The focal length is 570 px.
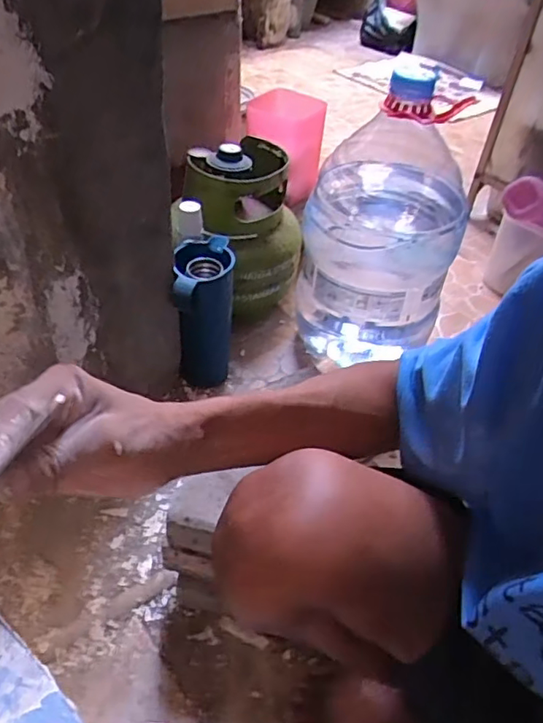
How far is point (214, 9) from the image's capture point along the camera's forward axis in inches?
40.92

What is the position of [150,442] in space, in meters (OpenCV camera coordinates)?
(-0.068, 0.046, 0.321)

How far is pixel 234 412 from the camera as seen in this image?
0.38 metres

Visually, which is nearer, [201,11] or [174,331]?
[174,331]

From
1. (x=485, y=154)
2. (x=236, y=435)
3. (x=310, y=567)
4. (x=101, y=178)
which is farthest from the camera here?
(x=485, y=154)

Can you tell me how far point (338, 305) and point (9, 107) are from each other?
0.52 m

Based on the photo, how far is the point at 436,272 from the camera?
33.81 inches

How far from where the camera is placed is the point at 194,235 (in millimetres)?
864

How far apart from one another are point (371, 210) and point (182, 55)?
44.7 cm

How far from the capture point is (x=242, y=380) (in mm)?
968

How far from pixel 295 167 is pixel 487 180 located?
0.51 meters

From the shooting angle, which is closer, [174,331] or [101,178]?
[101,178]

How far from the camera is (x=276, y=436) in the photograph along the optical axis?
39.9cm

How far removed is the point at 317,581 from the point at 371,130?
697 millimetres

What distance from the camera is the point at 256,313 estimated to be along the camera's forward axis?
1054 mm

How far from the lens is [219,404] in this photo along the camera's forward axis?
14.68 inches

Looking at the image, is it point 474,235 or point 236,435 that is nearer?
point 236,435

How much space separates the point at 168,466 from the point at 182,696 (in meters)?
0.41

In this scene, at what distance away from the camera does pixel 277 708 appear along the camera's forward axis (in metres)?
0.62

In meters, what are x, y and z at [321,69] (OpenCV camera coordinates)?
(0.195, -1.138, 2.209)

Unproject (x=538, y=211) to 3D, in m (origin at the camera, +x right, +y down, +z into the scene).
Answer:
(0.488, -0.274, 1.038)

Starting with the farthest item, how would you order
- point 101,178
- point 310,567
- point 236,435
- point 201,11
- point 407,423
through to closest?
point 201,11 > point 101,178 > point 407,423 > point 236,435 > point 310,567

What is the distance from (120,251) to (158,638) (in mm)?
462
